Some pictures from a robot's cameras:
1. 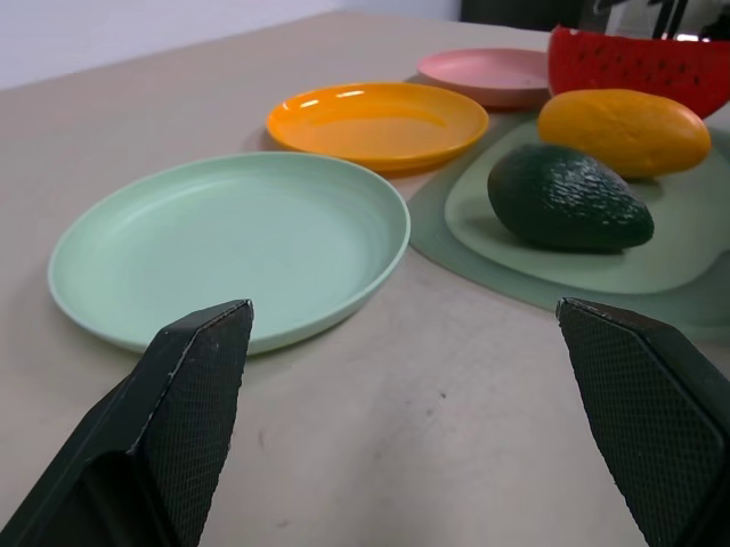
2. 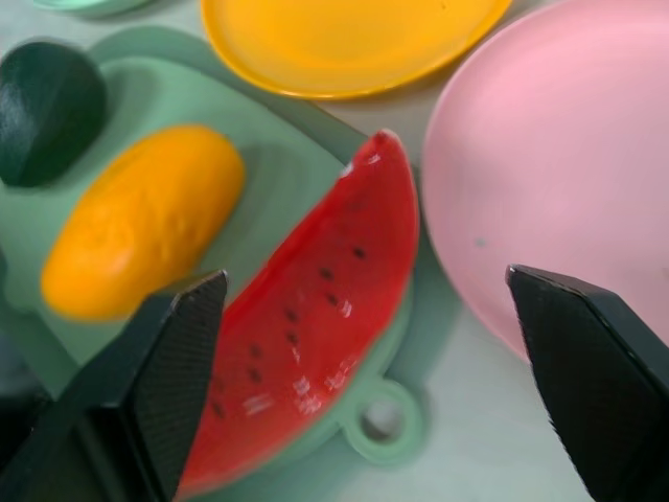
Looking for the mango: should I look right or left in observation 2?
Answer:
left
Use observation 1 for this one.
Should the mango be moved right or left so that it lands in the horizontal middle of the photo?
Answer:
left
